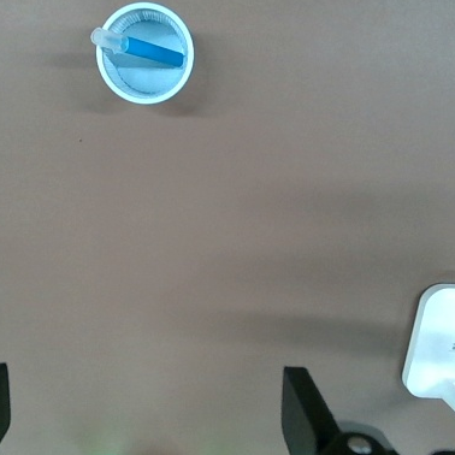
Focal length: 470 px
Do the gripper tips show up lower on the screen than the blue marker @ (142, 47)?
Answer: yes
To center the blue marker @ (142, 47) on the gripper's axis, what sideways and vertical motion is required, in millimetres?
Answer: left: 23, then up: 181
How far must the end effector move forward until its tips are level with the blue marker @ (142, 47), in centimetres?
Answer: 30.8
